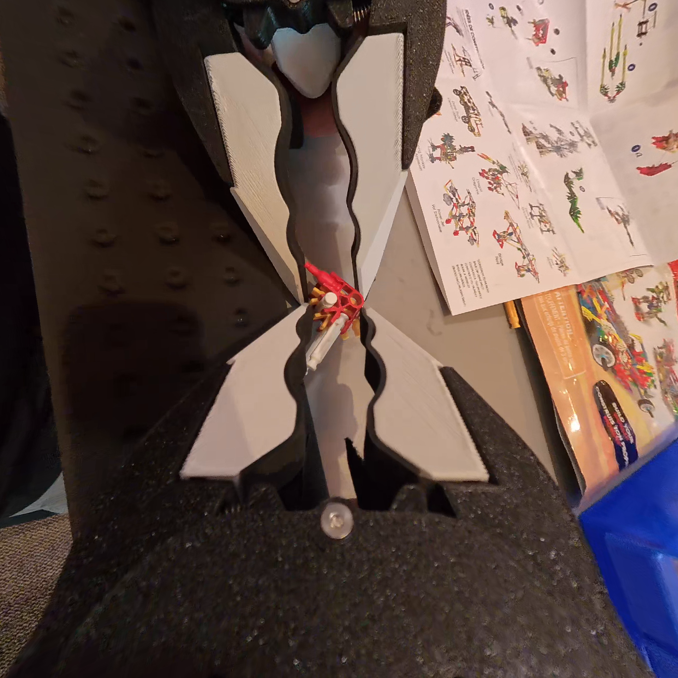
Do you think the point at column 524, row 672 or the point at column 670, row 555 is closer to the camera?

point at column 524, row 672

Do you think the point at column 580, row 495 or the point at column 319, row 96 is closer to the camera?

point at column 319, row 96

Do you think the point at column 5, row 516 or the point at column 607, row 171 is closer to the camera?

point at column 5, row 516

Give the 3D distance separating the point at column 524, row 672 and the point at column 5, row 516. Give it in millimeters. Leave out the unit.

377

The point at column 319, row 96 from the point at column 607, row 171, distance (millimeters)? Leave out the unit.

348

